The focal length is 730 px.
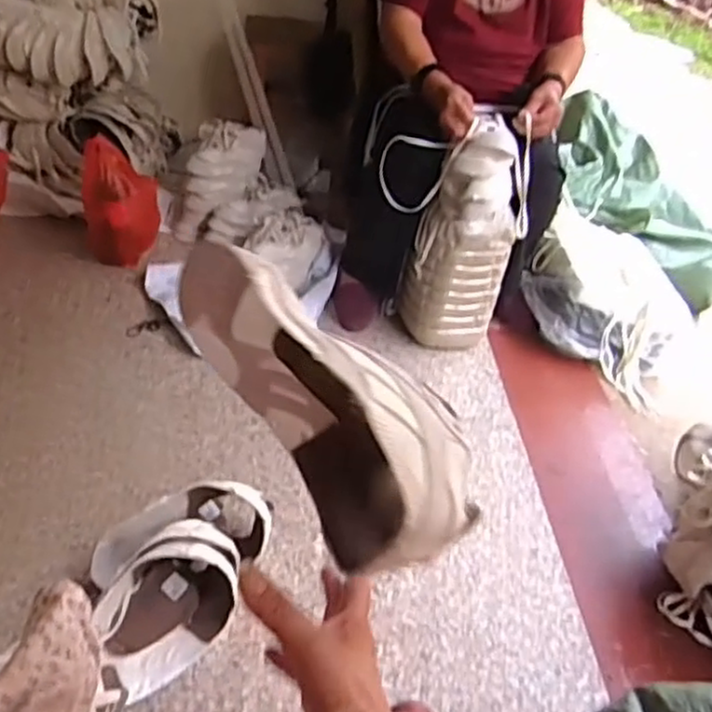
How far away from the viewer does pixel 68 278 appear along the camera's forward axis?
61.16 inches

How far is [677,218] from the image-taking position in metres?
1.92

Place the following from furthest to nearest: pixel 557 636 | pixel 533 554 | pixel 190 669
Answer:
pixel 533 554 → pixel 557 636 → pixel 190 669

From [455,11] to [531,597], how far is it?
3.726ft

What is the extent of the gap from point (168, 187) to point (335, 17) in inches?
26.07

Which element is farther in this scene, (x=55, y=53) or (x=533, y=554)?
(x=55, y=53)

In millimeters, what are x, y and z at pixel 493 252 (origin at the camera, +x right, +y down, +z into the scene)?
(266, -201, 1406)

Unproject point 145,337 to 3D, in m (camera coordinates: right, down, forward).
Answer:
(-0.415, -0.036, 1.435)

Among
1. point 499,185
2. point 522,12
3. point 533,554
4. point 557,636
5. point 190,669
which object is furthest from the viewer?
point 522,12

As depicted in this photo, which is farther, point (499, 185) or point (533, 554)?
point (499, 185)

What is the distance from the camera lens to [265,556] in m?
1.05

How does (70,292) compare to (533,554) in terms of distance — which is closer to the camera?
(533,554)

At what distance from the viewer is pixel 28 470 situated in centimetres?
114.3

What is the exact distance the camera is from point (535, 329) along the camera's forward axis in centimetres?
162.3

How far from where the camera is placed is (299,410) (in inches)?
19.94

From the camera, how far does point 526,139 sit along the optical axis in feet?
4.48

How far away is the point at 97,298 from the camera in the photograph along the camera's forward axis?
1.51m

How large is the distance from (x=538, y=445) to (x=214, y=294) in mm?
1018

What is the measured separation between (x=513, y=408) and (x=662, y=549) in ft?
1.29

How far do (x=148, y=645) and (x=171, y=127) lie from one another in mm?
1593

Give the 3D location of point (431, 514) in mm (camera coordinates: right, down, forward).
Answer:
(42, 88, 403)

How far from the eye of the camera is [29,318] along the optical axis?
4.756 ft

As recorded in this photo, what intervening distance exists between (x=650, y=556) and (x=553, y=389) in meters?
0.47
